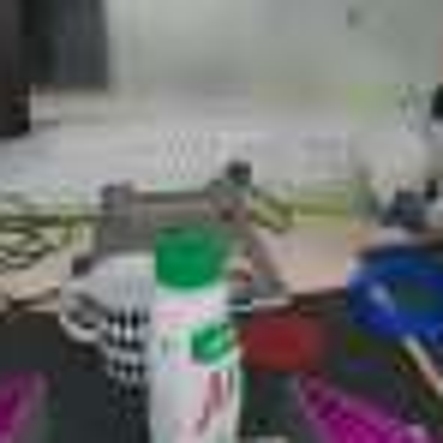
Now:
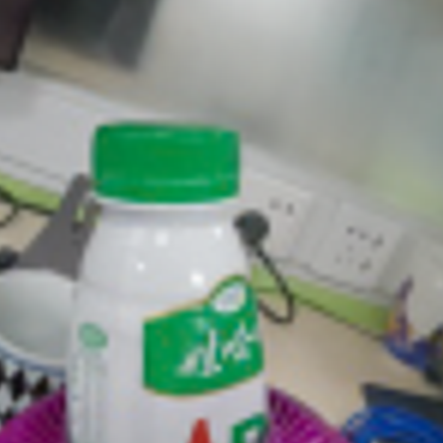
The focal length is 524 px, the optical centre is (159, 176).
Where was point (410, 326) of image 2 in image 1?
[377, 197]
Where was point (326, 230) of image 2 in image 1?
[292, 151]
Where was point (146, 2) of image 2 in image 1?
[100, 43]
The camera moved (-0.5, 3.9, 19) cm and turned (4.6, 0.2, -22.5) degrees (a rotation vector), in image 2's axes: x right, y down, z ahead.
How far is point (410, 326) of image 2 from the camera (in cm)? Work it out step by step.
Match in image 1: (377, 197)
Lens distortion: too large to triangulate
Depth ≈ 49.2 cm
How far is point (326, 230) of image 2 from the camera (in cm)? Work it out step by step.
Match in image 1: (292, 151)
Lens distortion: too large to triangulate
Depth ≈ 55.5 cm
